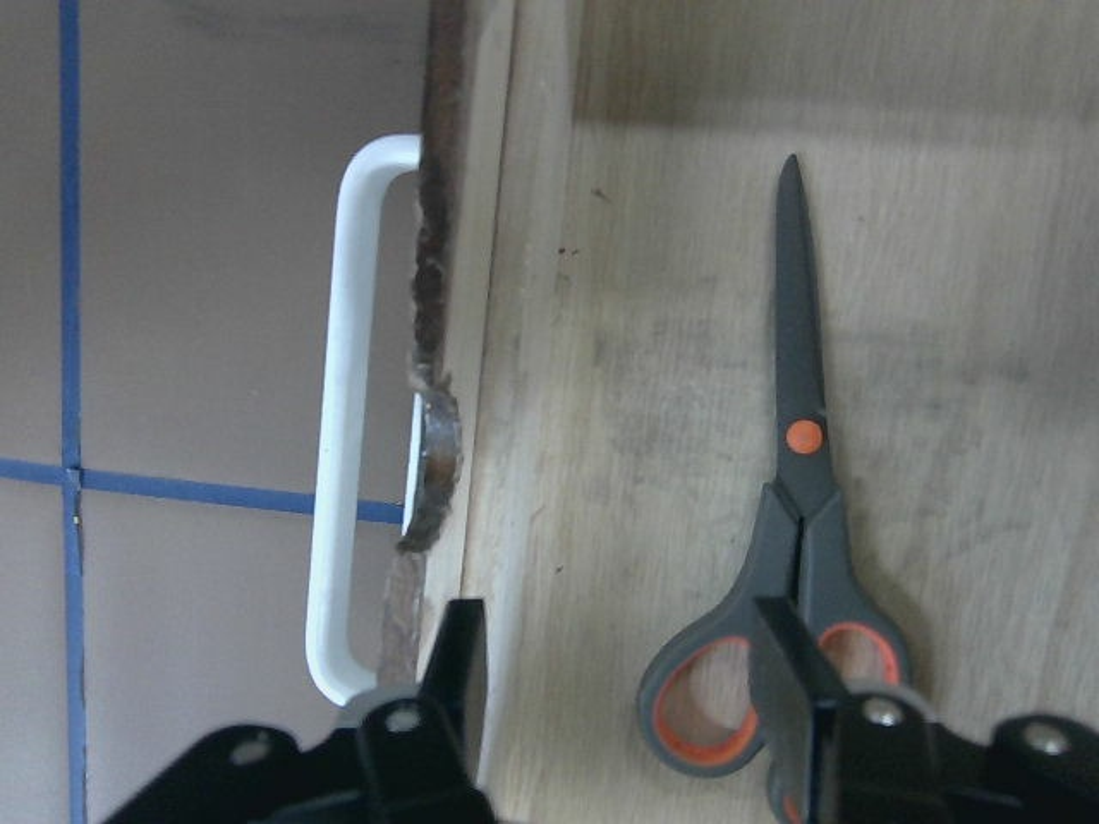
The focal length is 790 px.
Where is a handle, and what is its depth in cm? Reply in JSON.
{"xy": [390, 155], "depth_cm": 20.6}
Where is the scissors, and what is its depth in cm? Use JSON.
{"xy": [699, 728], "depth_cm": 23.9}
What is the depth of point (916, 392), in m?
0.225
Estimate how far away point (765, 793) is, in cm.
24.1
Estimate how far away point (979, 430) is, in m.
0.224
